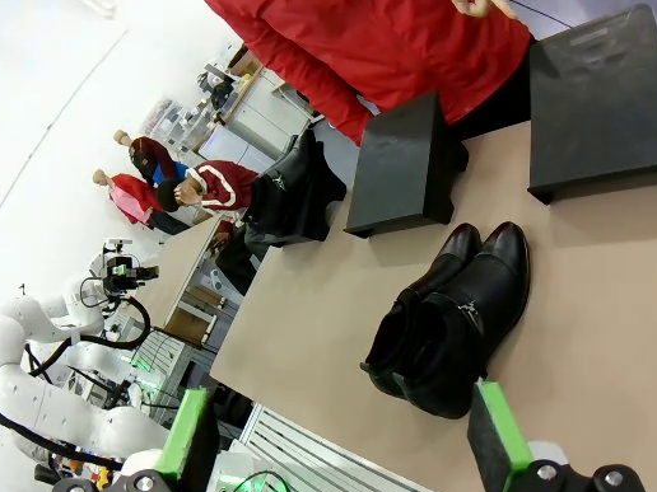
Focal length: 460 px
### The strapped shoes @ [455, 319] or the spot at pixel [349, 32], farther from camera? Answer in a sentence.
The farther one is the spot at pixel [349, 32].

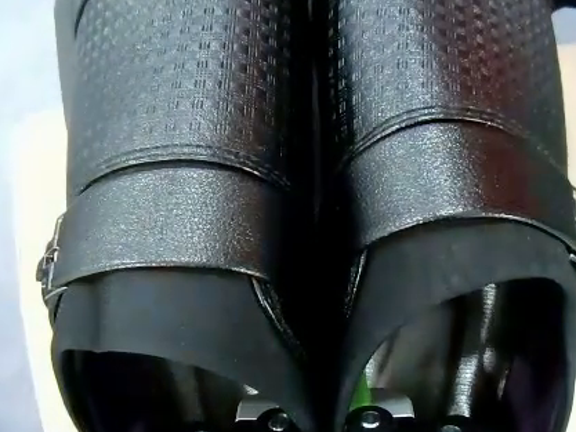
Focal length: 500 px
### The spot at pixel [520, 232] or the spot at pixel [231, 32], farther from camera? Answer in a sentence.
The farther one is the spot at pixel [231, 32].

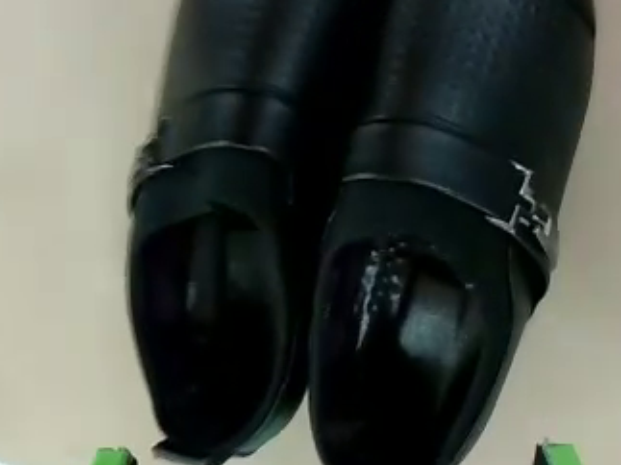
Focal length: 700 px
### The spot at pixel [58, 248] or the strapped dress shoes @ [350, 183], farther from camera? Answer in a sentence.
The farther one is the spot at pixel [58, 248].

